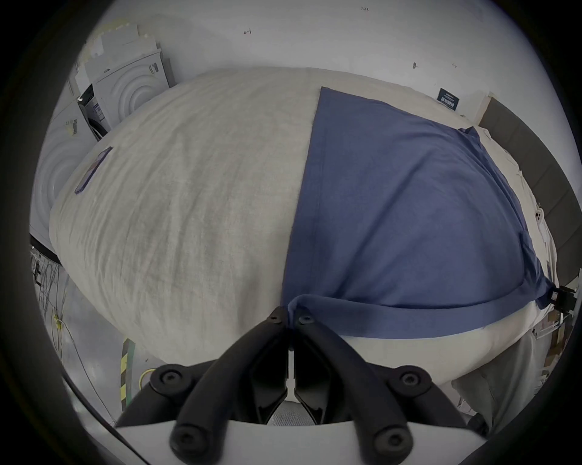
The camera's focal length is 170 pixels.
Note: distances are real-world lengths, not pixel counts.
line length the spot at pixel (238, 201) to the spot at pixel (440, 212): 237 mm
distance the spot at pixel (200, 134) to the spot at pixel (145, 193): 128 mm
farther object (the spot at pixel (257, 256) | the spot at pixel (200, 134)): the spot at pixel (200, 134)
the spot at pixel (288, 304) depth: 117 mm
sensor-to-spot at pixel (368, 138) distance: 219 mm
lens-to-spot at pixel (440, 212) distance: 160 mm
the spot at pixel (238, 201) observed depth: 159 mm
